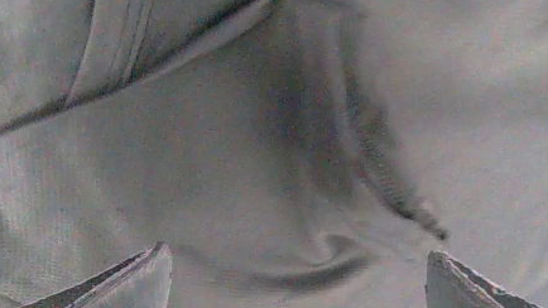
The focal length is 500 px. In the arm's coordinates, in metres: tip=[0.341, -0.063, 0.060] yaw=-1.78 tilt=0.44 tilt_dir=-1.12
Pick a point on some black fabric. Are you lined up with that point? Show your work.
Black fabric: at (493, 75)
Where the gripper would land: (257, 178)
Error right in the image ≈ 0.095 m
Error up in the image ≈ 0.030 m
Image right, in the arm's axes = (cos(yaw), sin(yaw)) = (cos(-1.78), sin(-1.78)) = (-0.208, -0.978)
Image up, in the arm's axes = (-sin(yaw), cos(yaw)) = (0.978, -0.208)
Move = error right * image right + error up * image up = 0.095 * (-0.208, -0.978) + 0.030 * (0.978, -0.208) = (0.010, -0.099) m
New position = tip + move = (0.341, -0.063) + (0.010, -0.099) = (0.351, -0.162) m
Distance to move = sqrt(0.010^2 + (-0.099)^2) = 0.100 m
Lined up (within 0.02 m)? 0.100 >= 0.02, so no
